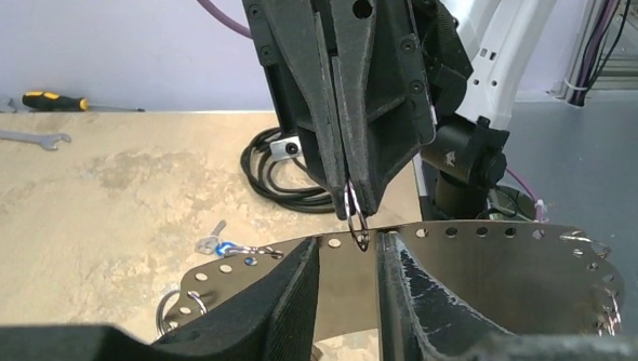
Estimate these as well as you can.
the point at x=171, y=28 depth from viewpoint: 0.74 metres
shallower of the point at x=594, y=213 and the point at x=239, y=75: the point at x=594, y=213
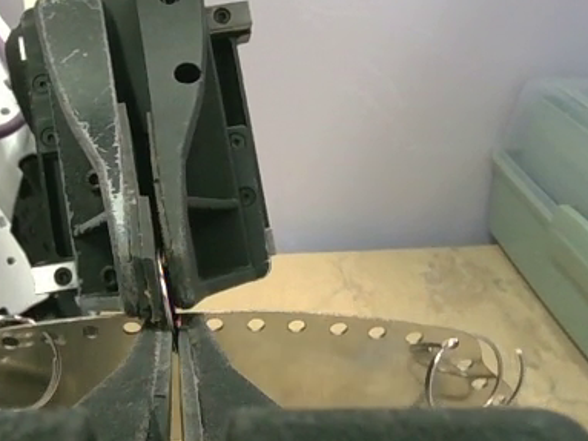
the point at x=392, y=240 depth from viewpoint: 0.91 metres
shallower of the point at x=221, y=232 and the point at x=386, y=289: the point at x=221, y=232
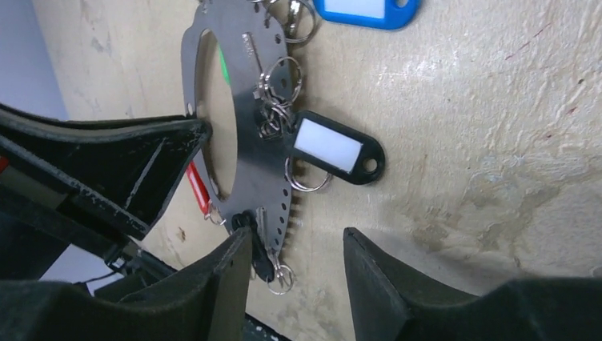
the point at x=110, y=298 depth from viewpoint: 0.42 metres
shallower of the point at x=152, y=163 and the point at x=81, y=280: the point at x=152, y=163
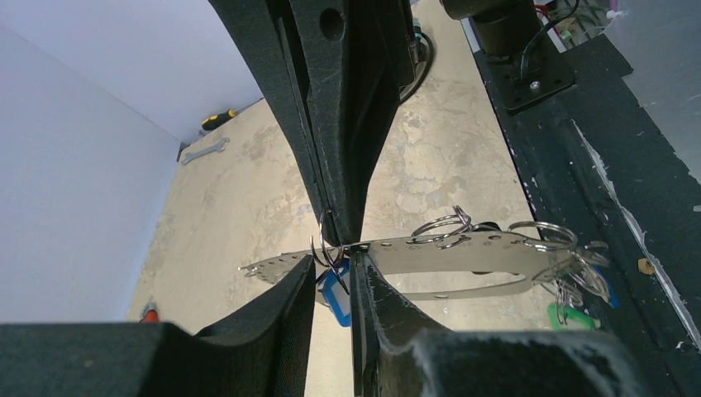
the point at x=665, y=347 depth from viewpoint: 0.23 metres
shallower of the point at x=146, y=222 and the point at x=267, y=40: the point at x=267, y=40
